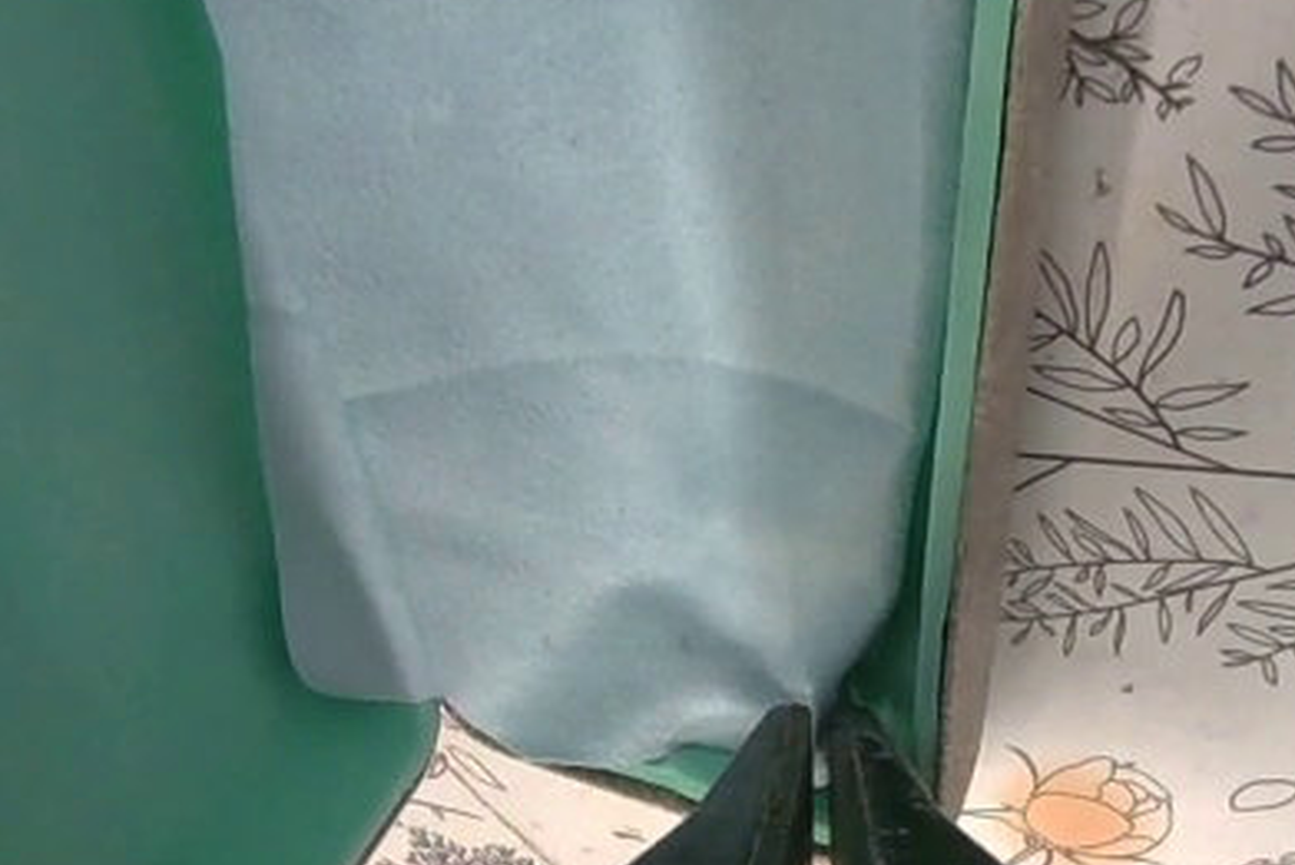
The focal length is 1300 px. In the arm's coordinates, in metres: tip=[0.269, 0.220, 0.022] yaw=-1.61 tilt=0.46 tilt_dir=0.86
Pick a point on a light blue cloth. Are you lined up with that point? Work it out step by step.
Light blue cloth: at (597, 44)
Spot straight below the gripper: (854, 673)
Error right in the picture ≈ -0.017 m
Error up in the picture ≈ 0.075 m
Picture right, in the arm's axes = (cos(yaw), sin(yaw)) = (cos(-1.61), sin(-1.61)) = (-0.039, -0.999)
Picture up, in the arm's axes = (-sin(yaw), cos(yaw)) = (0.999, -0.039)
Move = error right · picture right + error up · picture up = -0.017 · (-0.039, -0.999) + 0.075 · (0.999, -0.039) = (0.076, 0.014) m
Target = tip + move = (0.269, 0.220) + (0.076, 0.014) = (0.345, 0.234) m
Length of the move = √(0.076² + 0.014²) = 0.077 m
Lined up (within 0.02 m)? 0.077 ≥ 0.02, so no
